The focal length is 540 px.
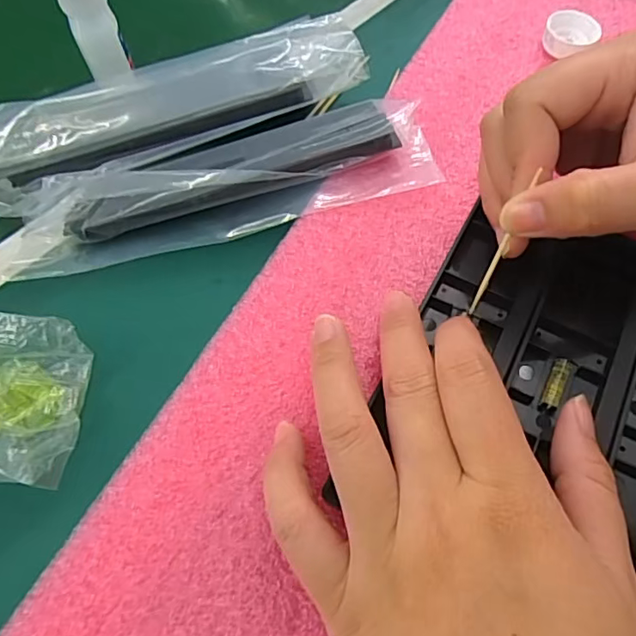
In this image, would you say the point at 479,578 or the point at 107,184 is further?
the point at 107,184

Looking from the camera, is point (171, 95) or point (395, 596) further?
point (171, 95)

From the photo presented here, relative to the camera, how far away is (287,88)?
0.928 feet

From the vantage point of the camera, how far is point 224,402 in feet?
0.681

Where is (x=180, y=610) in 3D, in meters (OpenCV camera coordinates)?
(-0.043, 0.092, 0.175)

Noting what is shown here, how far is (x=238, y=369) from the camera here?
213 mm

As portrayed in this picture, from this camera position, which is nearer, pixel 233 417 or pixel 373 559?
pixel 373 559

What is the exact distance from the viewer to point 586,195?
16.5 centimetres

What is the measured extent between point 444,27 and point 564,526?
28.7cm

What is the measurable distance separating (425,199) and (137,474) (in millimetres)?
169

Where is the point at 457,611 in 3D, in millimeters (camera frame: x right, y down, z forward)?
(35, 73, 131)

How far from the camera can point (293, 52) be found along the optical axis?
0.288 m

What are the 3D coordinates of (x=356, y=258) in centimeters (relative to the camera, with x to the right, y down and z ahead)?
(1.8, -2.7, 23.8)

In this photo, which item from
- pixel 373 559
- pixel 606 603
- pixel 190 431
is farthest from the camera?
pixel 190 431

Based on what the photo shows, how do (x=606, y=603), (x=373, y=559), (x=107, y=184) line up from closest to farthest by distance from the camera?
(x=606, y=603) → (x=373, y=559) → (x=107, y=184)

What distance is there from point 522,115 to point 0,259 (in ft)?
0.798

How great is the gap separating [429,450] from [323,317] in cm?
6.6

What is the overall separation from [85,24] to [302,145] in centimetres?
13.3

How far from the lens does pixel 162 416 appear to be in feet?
0.675

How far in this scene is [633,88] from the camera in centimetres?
17.5

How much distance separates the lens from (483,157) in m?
0.211

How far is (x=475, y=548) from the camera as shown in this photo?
13.5 centimetres

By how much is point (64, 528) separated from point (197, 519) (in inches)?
2.29
